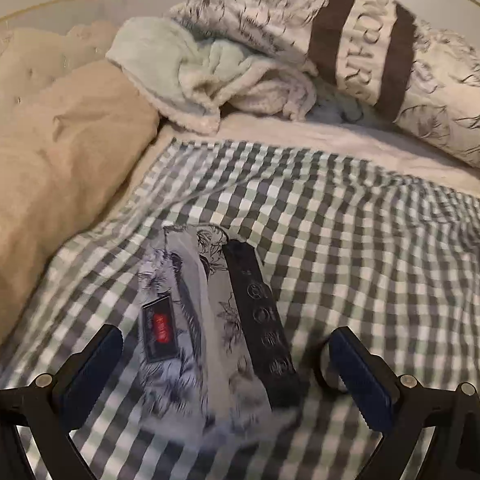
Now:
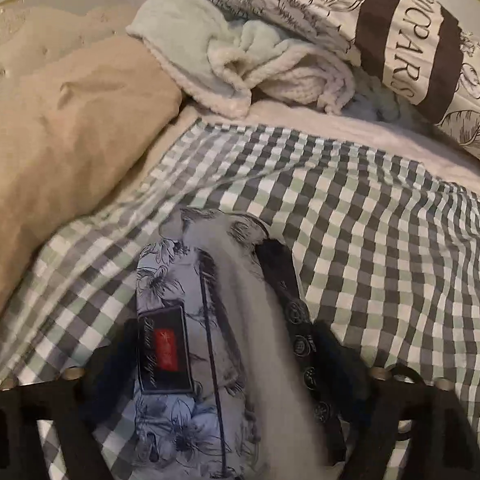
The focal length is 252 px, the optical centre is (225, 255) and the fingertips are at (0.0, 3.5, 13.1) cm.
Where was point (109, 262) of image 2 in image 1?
[106, 266]
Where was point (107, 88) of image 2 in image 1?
[93, 118]
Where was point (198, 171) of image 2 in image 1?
[173, 188]
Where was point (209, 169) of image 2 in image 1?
[182, 185]
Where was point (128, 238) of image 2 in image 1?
[120, 248]
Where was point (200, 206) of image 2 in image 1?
[174, 219]
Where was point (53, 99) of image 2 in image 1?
[48, 132]
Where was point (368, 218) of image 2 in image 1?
[313, 216]
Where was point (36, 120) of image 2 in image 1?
[36, 153]
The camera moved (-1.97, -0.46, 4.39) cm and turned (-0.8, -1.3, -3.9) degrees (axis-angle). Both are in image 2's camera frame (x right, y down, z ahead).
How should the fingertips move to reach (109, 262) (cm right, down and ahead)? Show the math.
Match in image 1: (106, 266)
Lens distortion: too large to triangulate
Depth ~ 13.9 cm
Right of the camera ~ -7.0 cm
Down from the camera ~ 0.4 cm
From the fingertips = (right, down, depth) - fingertips = (-7.0, 0.4, 13.9) - (0.0, 3.5, 13.1) = (-7.0, -3.1, 0.8) cm
Between the fingers? no
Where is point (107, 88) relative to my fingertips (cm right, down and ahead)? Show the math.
Match in image 1: (93, 118)
Lens distortion: too large to triangulate
Depth ~ 20.2 cm
Right of the camera ~ -12.6 cm
Down from the camera ~ -17.8 cm
From the fingertips = (right, down, depth) - fingertips = (-12.6, -17.8, 20.2) - (0.0, 3.5, 13.1) = (-12.6, -21.3, 7.1) cm
Between the fingers? no
